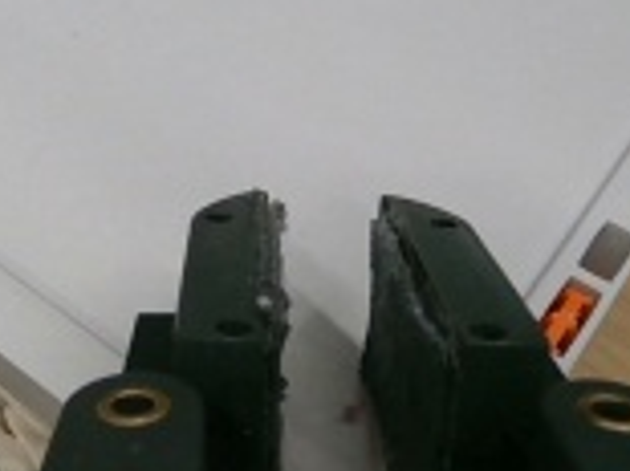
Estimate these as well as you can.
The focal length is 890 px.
Measured in 3D, the distance from pixel <424, 217> to pixel <54, 322> is 48 mm.
From where the picture was taken, pixel <424, 217> is about 96 mm away.
The estimated depth of pixel <306, 115> from the camera is 132 mm.
Measured from the camera, pixel <249, 444> is 74 mm away.
A string stretched from pixel <249, 444> to pixel <518, 30> would measure 106 mm.
As far as I can tell, pixel <54, 322> is 109 mm from the camera.
Ranking pixel <298, 241> and pixel <526, 420> by depth, the farther comes out as pixel <298, 241>.
